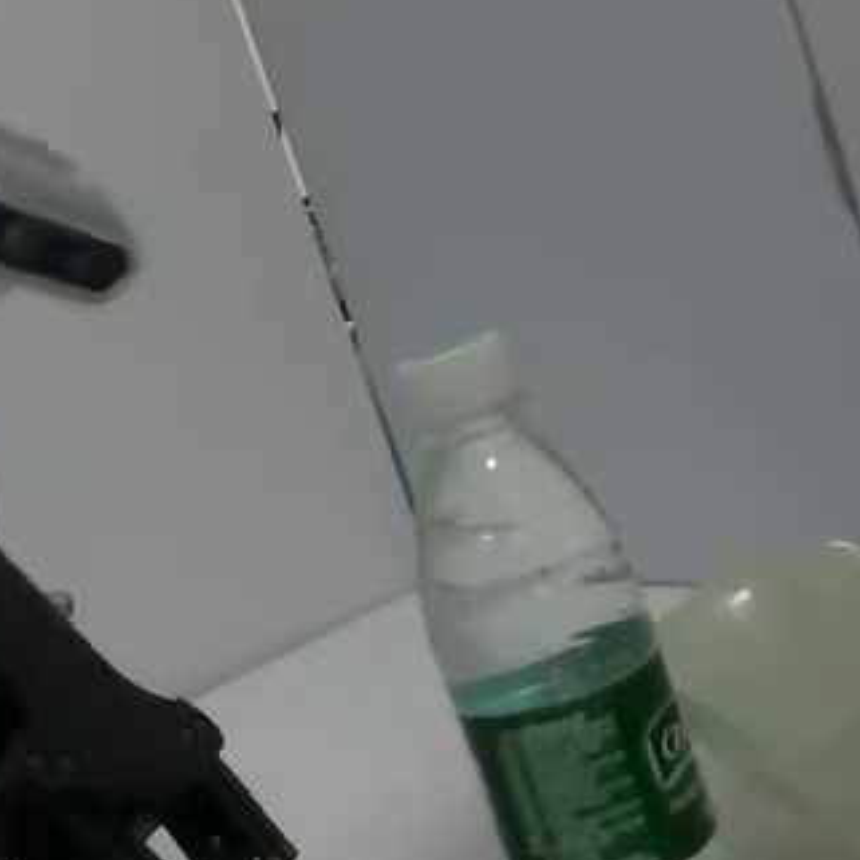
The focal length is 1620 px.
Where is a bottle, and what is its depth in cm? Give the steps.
Pixel: (542, 636)
Edge pixels: (453, 698), (653, 630)
Size in pixels = √((653 - 453)² + (698 - 630)²) = 211 px
Physical size ≈ 5.7 cm
Depth = focal length × physical size / size in pixels = 1620 × 5.7 / 211 = 43.8 cm
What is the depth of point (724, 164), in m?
0.676
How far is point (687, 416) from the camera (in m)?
0.749
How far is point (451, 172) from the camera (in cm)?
83.9
